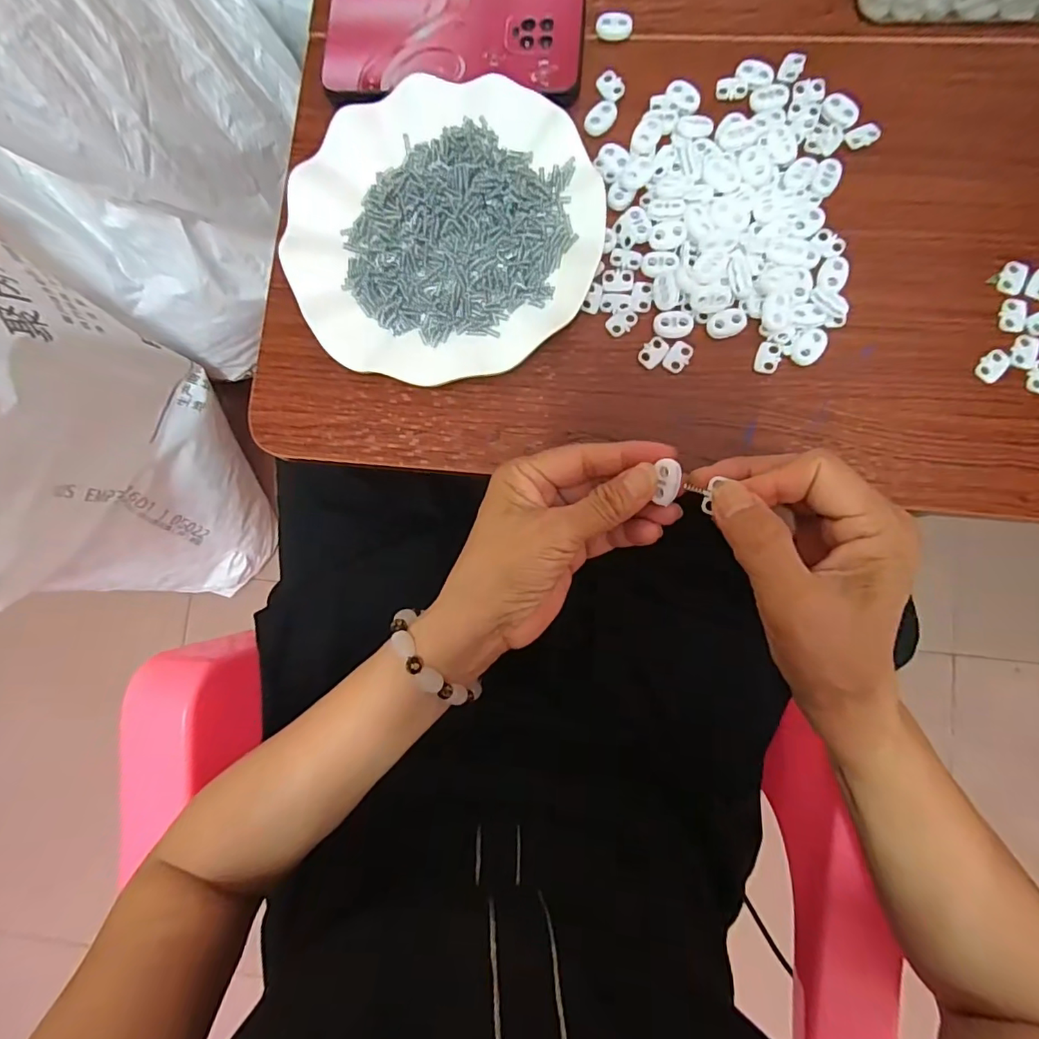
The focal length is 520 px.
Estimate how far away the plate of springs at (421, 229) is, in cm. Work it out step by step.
Opposite edges: (282, 233), (605, 233)
True span ≈ 19.5 cm
Span in the image = 605 − 282 = 323 px
Distance = focal length × true span ÷ span in the image = 520 × 19.5 ÷ 323 = 31.4 cm
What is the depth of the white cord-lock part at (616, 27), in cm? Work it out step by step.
Opposite edges: (594, 27), (633, 27)
True span ≈ 2.4 cm
Span in the image = 633 − 594 = 39 px
Distance = focal length × true span ÷ span in the image = 520 × 2.4 ÷ 39 = 32.0 cm
